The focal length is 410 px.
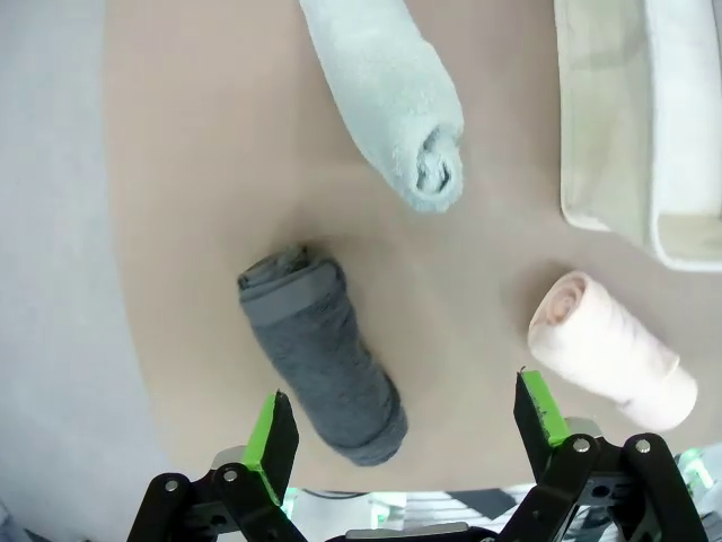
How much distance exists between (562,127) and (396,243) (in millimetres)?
178

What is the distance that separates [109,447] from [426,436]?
6.366ft

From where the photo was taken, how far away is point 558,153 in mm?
315

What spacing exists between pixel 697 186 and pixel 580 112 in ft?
0.575

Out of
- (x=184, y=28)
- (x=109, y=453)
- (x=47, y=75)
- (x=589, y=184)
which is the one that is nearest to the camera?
(x=589, y=184)

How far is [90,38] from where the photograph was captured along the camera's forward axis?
1.059 meters

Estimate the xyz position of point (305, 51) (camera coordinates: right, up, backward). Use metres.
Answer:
(-0.045, 0.185, -0.302)

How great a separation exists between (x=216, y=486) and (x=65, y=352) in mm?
1915

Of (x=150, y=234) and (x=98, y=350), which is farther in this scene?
(x=98, y=350)

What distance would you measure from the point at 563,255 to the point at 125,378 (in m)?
1.707

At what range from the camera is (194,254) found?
36.5cm

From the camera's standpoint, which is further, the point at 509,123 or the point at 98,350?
the point at 98,350

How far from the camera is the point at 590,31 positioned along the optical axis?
0.756 ft

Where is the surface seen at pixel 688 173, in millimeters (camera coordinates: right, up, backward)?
(325, 101, -301)

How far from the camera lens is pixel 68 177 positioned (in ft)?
4.029

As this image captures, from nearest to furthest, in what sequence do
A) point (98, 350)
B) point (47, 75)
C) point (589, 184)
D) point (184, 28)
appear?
point (589, 184), point (184, 28), point (47, 75), point (98, 350)

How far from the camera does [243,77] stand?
1.020 feet

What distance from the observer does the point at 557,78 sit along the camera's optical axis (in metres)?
0.294

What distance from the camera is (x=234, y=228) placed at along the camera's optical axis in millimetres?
354

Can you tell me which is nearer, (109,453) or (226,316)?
(226,316)

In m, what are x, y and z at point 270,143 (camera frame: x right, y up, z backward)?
(-0.076, 0.112, -0.329)

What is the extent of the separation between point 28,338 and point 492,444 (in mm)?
2044

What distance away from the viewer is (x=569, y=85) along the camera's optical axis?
0.283 m
